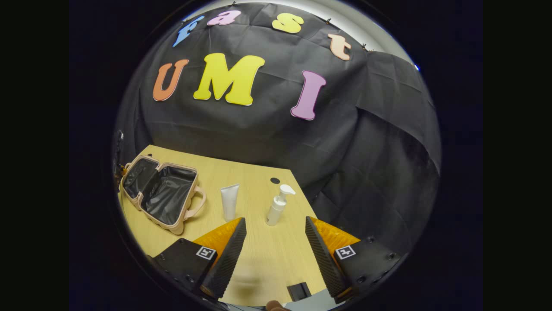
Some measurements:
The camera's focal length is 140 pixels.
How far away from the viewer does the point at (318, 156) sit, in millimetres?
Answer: About 929 millimetres
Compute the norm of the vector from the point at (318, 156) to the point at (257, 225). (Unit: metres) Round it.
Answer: About 0.67 metres
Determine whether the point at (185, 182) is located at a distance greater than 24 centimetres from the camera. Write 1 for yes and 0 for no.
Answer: 1
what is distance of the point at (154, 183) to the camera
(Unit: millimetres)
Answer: About 396 millimetres
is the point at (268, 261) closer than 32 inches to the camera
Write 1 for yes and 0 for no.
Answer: 1
